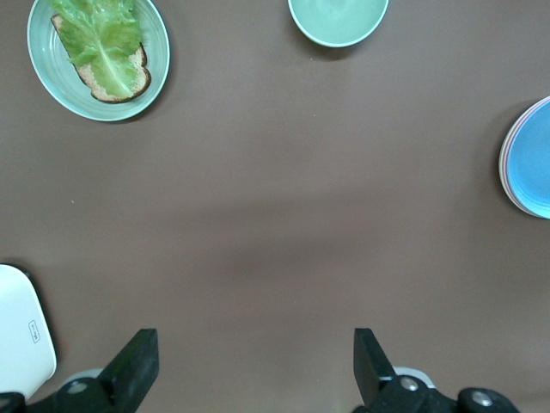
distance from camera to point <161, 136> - 52.3 cm
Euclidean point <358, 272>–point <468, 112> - 31.3 cm
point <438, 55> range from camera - 50.1 cm
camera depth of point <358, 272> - 57.9 cm
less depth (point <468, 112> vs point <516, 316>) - point <468, 112>
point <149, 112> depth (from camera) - 51.5 cm
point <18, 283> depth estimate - 54.1 cm
